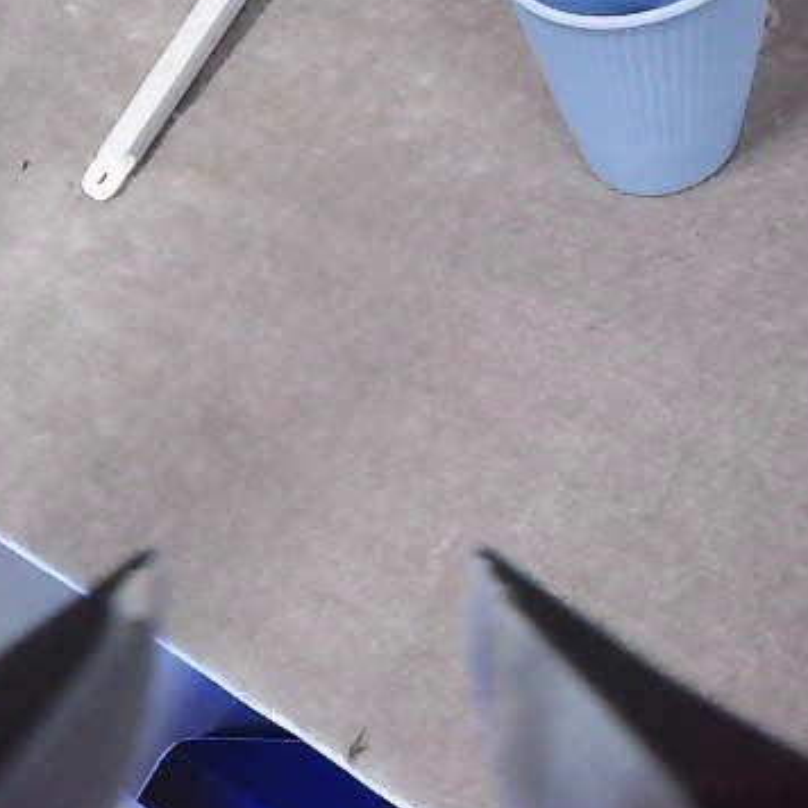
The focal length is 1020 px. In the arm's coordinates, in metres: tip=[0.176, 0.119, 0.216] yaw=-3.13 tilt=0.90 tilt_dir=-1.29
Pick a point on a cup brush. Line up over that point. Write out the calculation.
Cup brush: at (200, 41)
Going straight down, the gripper lands at: (531, 778)
Gap right in the picture ≈ -0.120 m
Gap up in the picture ≈ 0.322 m
Picture right, in the arm's axes = (cos(yaw), sin(yaw)) = (cos(-3.13), sin(-3.13)) = (-1.000, -0.012)
Picture up, in the arm's axes = (-sin(yaw), cos(yaw)) = (0.012, -1.000)
Move = gap right × picture right + gap up × picture up = -0.120 × (-1.000, -0.012) + 0.322 × (0.012, -1.000) = (0.124, -0.321) m
Goal = tip + move = (0.176, 0.119) + (0.124, -0.321) = (0.300, -0.202) m
Length of the move = √(0.124² + (-0.321)²) = 0.344 m
Lined up before the move (within 0.02 m)? 0.344 ≥ 0.02, so no
